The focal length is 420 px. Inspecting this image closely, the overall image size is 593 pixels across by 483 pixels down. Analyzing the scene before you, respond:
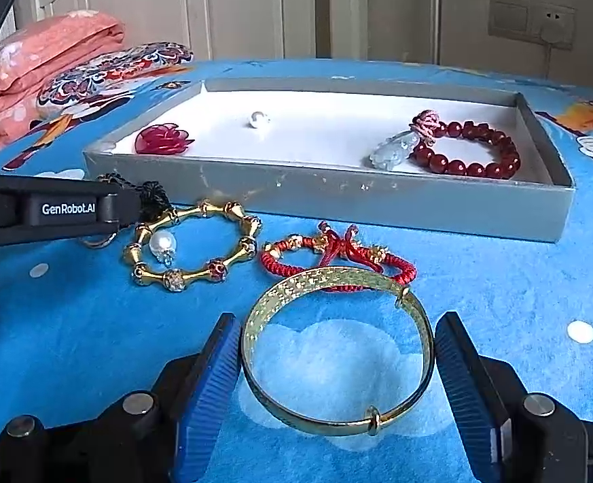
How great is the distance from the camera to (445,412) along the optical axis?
0.407 feet

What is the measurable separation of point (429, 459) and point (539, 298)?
0.299 ft

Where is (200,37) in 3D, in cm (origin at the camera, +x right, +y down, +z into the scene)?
(-27.7, -55.2, 103.9)

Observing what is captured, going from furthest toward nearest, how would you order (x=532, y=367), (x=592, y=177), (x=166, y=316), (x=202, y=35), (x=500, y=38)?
1. (x=202, y=35)
2. (x=500, y=38)
3. (x=592, y=177)
4. (x=166, y=316)
5. (x=532, y=367)

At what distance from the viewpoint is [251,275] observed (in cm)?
19.1

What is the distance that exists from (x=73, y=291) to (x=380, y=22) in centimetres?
85.7

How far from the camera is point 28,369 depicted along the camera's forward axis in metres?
0.15

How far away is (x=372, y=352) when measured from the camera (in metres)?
0.15

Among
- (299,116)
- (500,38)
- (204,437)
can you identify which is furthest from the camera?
(500,38)

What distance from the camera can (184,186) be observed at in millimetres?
237

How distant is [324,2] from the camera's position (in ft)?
2.72

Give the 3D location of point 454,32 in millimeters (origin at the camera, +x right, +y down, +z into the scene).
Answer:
(320, -432, 745)

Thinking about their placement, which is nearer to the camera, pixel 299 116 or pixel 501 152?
pixel 501 152

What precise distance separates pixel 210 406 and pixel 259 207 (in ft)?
0.51

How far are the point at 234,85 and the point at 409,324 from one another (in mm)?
298

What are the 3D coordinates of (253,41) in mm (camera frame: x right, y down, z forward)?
(-116, -494, 959)

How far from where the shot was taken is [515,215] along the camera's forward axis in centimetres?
18.4

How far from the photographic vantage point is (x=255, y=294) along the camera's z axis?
0.592ft

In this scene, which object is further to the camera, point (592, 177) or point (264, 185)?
point (592, 177)

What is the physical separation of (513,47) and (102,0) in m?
1.29

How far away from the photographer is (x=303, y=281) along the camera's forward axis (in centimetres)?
14.9

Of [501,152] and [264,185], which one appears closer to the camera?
[264,185]

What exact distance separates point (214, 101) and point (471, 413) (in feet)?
1.17
